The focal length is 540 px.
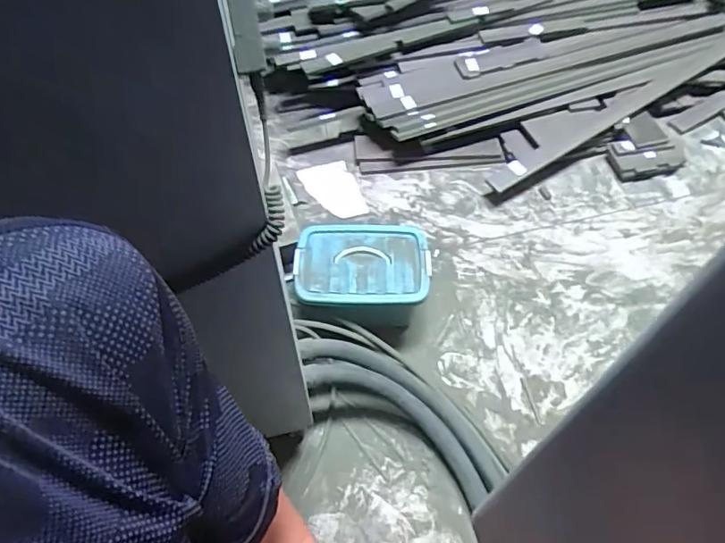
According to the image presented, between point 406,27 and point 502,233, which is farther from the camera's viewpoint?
point 406,27

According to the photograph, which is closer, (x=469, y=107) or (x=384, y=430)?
(x=384, y=430)

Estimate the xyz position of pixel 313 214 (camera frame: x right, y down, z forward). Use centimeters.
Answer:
(-20.2, -23.3, 223.0)

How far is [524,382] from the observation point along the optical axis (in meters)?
1.756

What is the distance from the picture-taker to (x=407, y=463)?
63.12 inches

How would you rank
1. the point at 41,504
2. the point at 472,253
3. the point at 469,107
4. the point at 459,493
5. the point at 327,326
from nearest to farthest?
the point at 41,504 → the point at 459,493 → the point at 327,326 → the point at 472,253 → the point at 469,107

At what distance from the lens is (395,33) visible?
97.42 inches

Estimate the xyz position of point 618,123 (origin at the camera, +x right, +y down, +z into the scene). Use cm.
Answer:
(114.0, -66.0, 242.2)

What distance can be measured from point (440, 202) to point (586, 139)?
0.722 meters

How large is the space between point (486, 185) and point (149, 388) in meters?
2.164

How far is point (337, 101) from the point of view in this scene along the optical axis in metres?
2.442

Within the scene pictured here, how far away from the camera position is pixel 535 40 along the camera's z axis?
2.542m

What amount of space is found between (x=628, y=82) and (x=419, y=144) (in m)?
1.095

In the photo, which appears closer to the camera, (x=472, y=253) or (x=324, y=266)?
(x=324, y=266)

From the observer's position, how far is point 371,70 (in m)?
2.426

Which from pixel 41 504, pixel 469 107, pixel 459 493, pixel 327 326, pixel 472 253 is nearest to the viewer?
pixel 41 504

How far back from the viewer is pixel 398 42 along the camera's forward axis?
8.127 ft

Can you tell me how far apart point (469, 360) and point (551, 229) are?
707 millimetres

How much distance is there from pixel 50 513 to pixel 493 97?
95.55 inches

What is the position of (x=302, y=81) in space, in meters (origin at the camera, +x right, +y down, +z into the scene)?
(-0.284, -0.902, 2.577)

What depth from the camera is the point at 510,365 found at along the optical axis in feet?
5.876

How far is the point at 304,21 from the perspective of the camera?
2.701 metres

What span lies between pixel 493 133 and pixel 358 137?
586 millimetres
